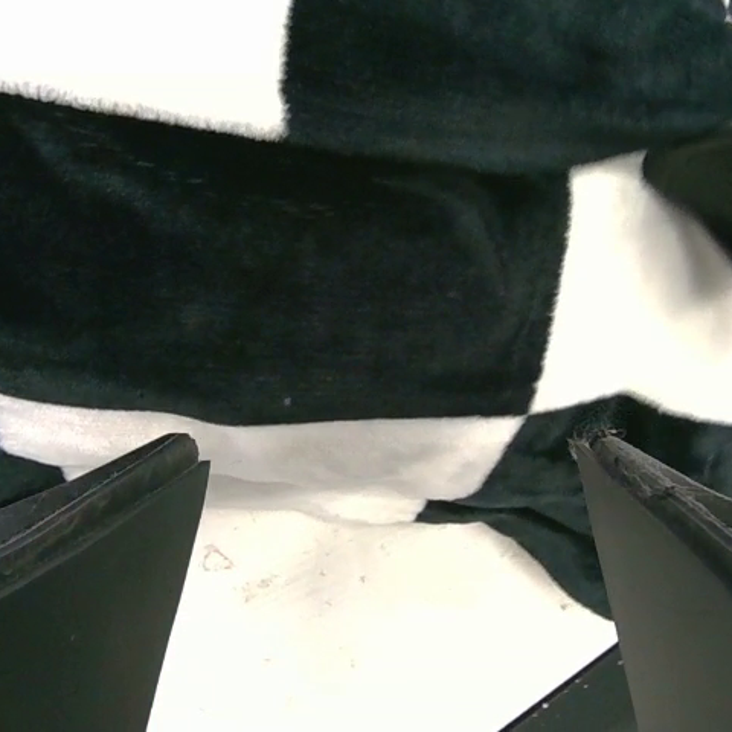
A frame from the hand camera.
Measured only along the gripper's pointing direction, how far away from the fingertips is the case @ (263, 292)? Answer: approximately 4.4 centimetres
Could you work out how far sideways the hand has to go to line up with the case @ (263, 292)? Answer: left by 3.5 centimetres
